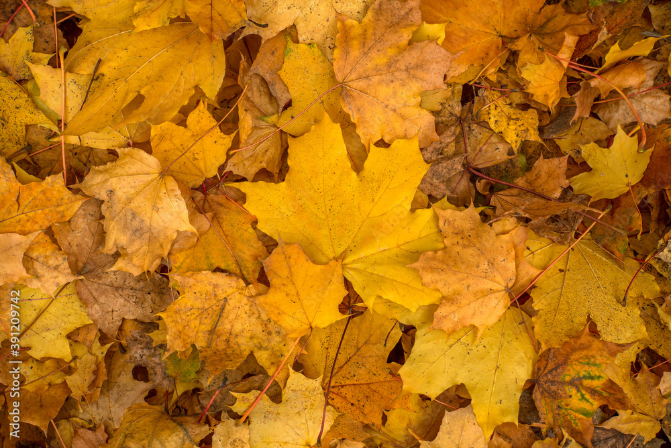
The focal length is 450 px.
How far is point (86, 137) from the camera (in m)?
0.35
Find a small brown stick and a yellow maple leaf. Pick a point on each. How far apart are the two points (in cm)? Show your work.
Small brown stick: at (544, 197), depth ≈ 35.6 cm
Yellow maple leaf: at (362, 209), depth ≈ 31.9 cm
Gap across the image ≈ 14.7 cm
Depth gap = 35.6 - 31.9 = 3.7 cm
Distance = √(gap across the image² + depth gap²) = √(14.7² + 3.7²) = 15.2 cm
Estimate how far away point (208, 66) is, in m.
0.34
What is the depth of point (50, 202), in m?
0.33
